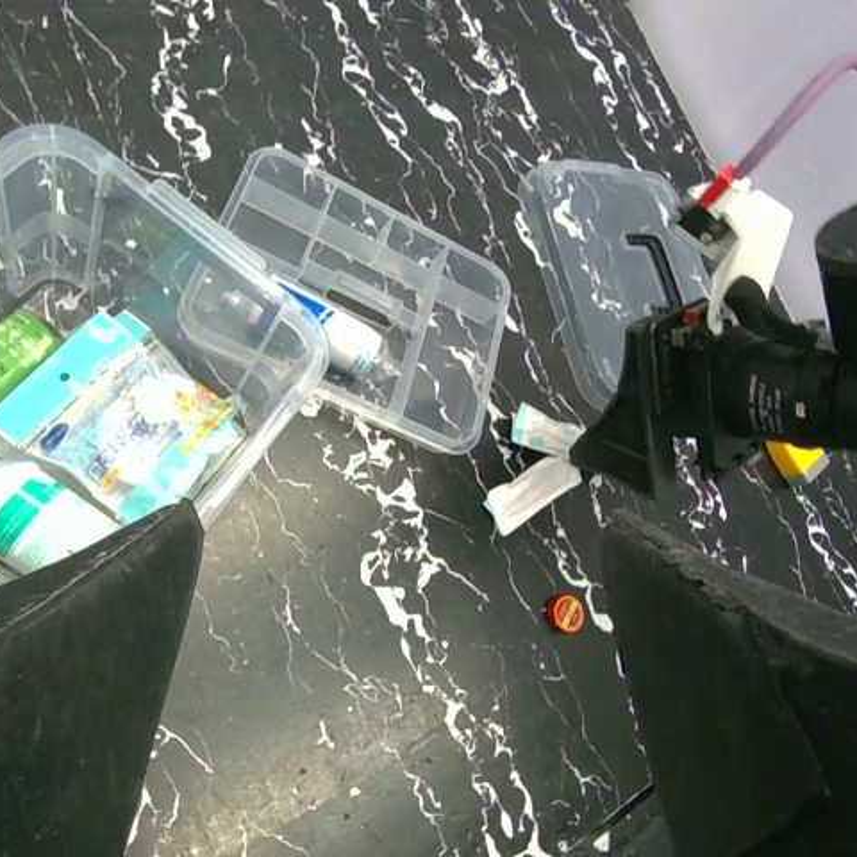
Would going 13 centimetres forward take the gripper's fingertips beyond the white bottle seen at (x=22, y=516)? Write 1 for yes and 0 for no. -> 1
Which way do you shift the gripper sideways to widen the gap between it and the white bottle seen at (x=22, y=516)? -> right
